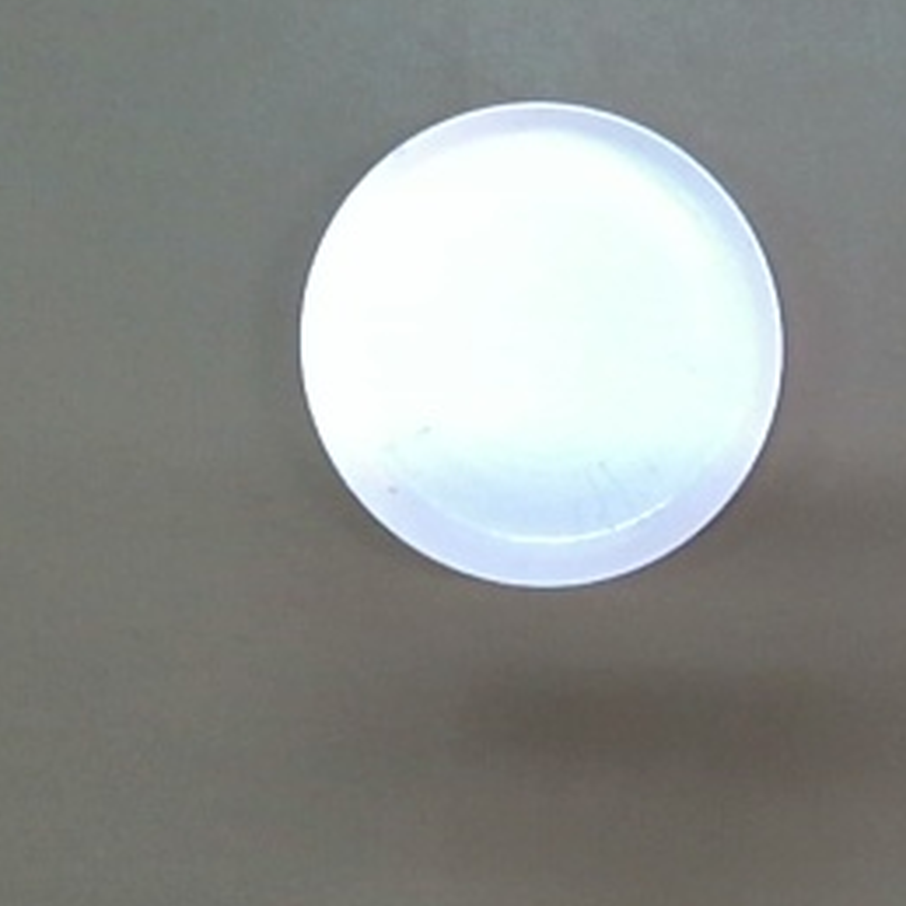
**Tell me if the white plate at (x=543, y=309) would slide into a 10 cm opening without touching the sides. Write 1 for yes and 0 for no.**
0

**Estimate the camera's range to the white plate at (x=543, y=309). [cm] Number only.**
52.7

